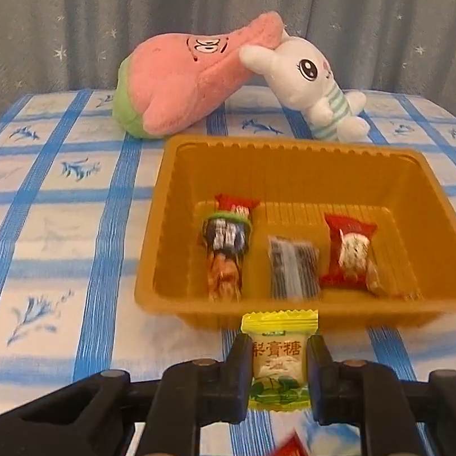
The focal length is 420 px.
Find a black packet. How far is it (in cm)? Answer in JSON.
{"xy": [293, 265], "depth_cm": 36.0}
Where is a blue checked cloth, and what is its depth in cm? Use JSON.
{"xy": [29, 247], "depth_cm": 36.5}
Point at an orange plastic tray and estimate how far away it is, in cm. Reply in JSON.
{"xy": [453, 219], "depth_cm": 37.0}
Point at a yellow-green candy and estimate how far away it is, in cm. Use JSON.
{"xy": [280, 365], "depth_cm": 13.9}
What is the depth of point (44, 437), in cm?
6.1
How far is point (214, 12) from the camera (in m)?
0.675
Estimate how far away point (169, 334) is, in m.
0.321
